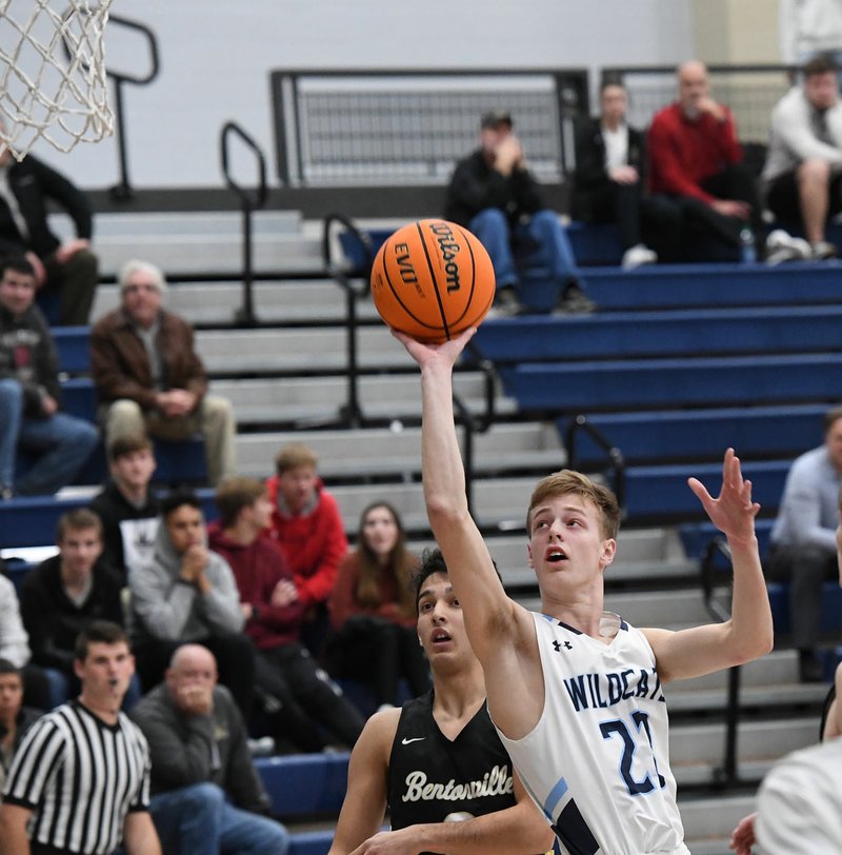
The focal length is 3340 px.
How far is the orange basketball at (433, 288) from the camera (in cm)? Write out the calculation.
Opposite edges: (433, 218), (433, 344)
Actual size ~ 24.5 cm
Apparent size = 344 - 218 = 126 px
Distance from the camera = focal length * actual size / apparent size = 3340 * 24.5 / 126 = 649.4 cm
